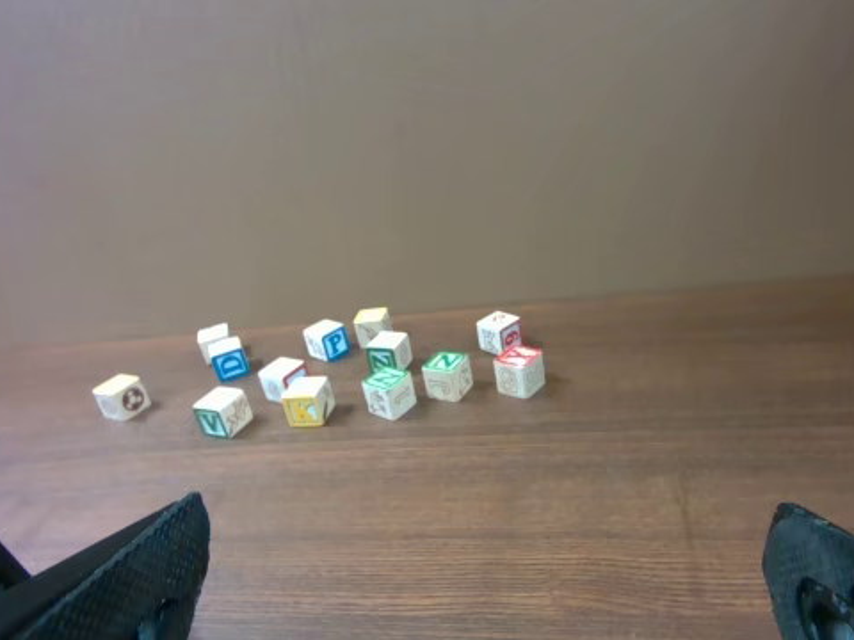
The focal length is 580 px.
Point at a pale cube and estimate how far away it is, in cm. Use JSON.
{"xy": [388, 388], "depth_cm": 45.8}
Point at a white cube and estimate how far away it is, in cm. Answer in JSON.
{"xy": [221, 409], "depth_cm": 46.5}
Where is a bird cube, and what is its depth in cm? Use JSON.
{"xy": [123, 399], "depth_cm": 52.1}
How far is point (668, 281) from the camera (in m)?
0.62
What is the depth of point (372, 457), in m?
0.42
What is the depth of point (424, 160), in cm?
58.8
